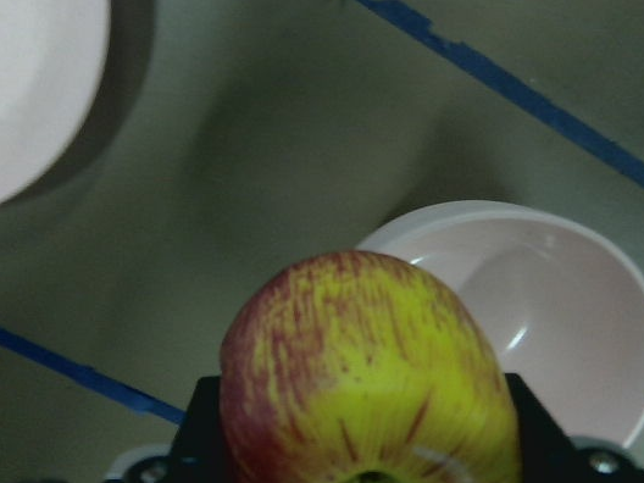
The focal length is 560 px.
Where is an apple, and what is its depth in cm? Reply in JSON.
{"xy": [362, 377], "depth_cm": 12.0}
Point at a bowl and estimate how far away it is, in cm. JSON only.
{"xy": [568, 315], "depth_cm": 27.2}
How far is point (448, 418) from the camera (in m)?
0.119
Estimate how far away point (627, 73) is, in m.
0.261
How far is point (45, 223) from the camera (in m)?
0.274
